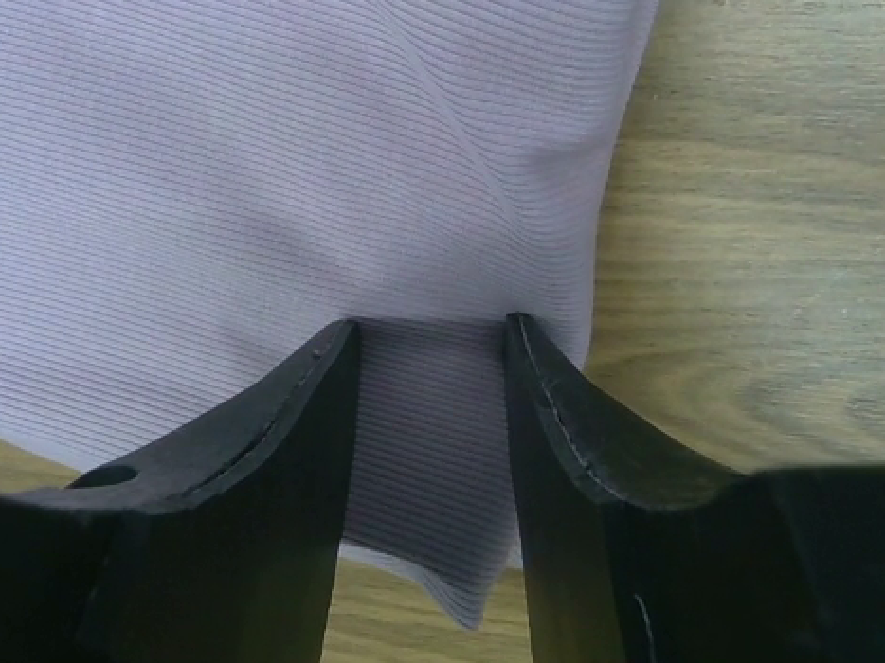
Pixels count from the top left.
**Question:** How much does the wrist need to advance for the fingertips to be even with the cloth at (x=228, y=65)? Answer in a sentence.
**Answer:** Only counting the approach direction, the cloth is forward of the fingertip plane by 3.5 centimeters.

**Question:** left or right to line up w/ the cloth? Answer in a sentence.
**Answer:** In this image, the cloth sits on the gripper's left.

